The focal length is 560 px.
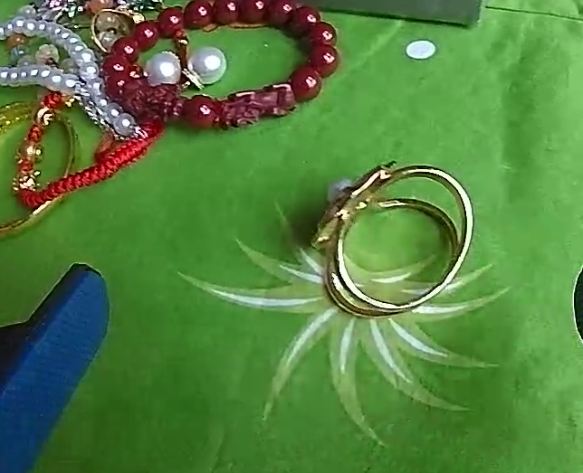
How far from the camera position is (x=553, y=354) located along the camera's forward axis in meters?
0.129

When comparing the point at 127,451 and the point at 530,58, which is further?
the point at 530,58

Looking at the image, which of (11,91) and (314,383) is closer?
(314,383)

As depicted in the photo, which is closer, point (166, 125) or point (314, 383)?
point (314, 383)

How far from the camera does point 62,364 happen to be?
0.318 ft

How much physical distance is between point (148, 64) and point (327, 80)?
65 millimetres

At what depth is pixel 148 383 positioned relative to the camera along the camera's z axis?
0.474ft

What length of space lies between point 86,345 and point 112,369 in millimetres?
45

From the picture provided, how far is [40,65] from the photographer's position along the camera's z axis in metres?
0.198

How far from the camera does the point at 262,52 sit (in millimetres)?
199

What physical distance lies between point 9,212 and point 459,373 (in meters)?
0.152

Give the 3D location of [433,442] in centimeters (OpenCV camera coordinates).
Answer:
(3.2, 5.1, 12.5)

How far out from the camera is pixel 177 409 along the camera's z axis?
14.0 cm

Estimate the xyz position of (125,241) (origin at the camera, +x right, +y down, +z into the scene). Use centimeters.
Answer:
(-5.1, 0.3, 16.7)

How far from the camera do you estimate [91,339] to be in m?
0.110

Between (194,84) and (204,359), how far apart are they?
10.0 centimetres

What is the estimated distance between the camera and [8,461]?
0.075m
